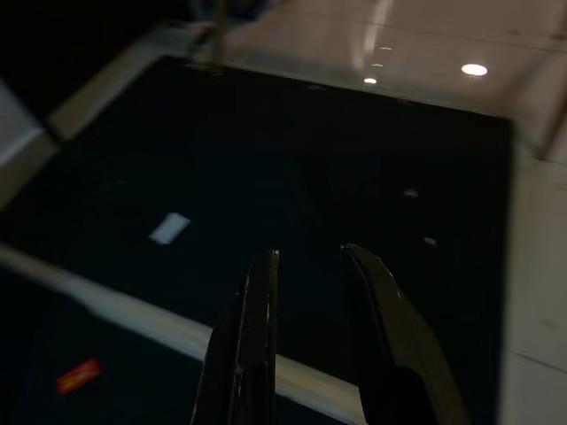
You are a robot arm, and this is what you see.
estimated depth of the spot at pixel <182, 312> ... 798 mm
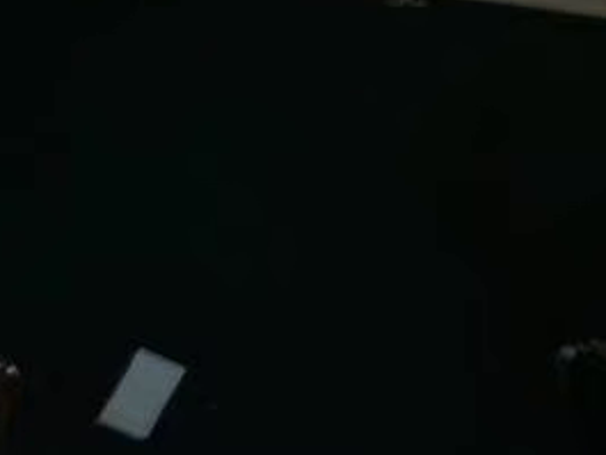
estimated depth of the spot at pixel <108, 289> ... 978 mm
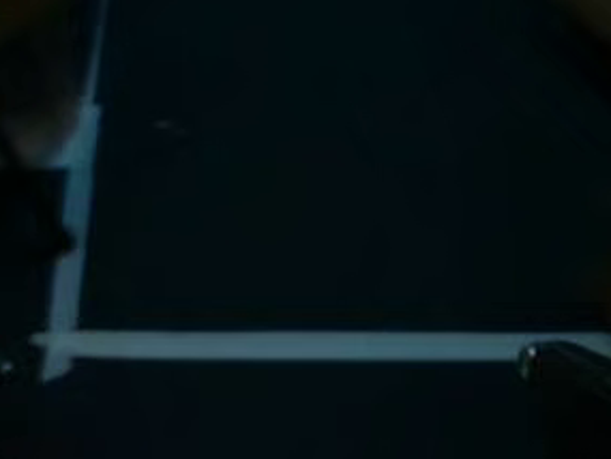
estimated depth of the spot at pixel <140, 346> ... 998 mm
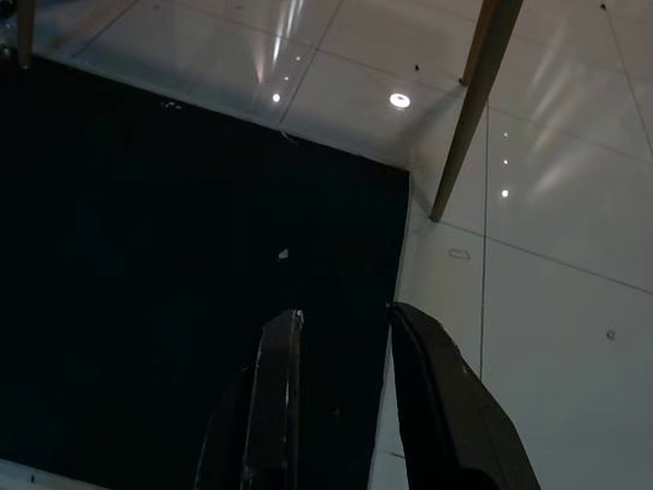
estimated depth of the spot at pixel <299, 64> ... 1428 mm
